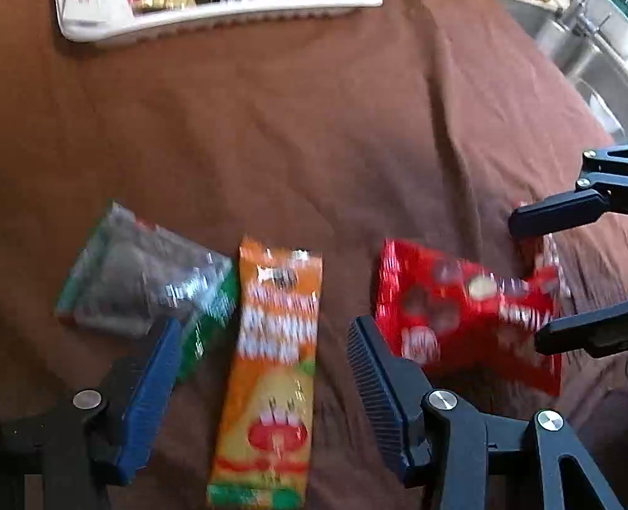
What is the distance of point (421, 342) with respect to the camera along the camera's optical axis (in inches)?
6.83

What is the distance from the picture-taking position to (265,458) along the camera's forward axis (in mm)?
142

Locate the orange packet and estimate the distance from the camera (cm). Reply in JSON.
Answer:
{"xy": [268, 377], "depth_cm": 15.6}

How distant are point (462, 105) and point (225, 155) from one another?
0.22m

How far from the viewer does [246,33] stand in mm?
257

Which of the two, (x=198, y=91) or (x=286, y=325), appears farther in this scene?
(x=198, y=91)

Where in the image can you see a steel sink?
(605,91)

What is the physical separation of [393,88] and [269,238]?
0.17m

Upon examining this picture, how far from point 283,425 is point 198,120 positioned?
0.575ft

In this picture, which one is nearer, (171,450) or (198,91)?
(171,450)

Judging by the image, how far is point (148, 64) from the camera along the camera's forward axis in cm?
21.9

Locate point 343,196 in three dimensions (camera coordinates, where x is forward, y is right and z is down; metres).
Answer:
(0.221, 0.017, -0.034)

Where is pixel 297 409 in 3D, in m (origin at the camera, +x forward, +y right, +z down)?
(0.157, -0.006, 0.067)

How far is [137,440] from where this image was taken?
0.232 ft

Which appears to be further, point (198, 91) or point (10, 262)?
point (198, 91)

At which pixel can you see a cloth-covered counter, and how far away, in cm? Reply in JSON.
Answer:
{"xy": [275, 128], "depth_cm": 22.7}

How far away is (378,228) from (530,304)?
9.7cm

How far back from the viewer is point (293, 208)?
0.21 metres

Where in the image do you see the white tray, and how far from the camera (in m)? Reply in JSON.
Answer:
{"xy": [212, 18], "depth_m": 0.242}

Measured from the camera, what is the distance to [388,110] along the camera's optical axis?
0.870ft

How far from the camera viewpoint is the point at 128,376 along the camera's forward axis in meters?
0.08
